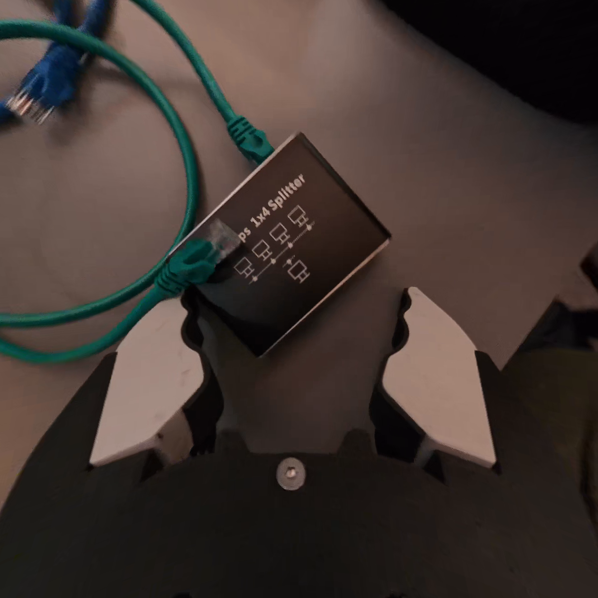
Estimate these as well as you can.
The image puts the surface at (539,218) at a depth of 14 cm.
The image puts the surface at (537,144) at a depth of 13 cm.
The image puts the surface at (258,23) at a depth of 13 cm.
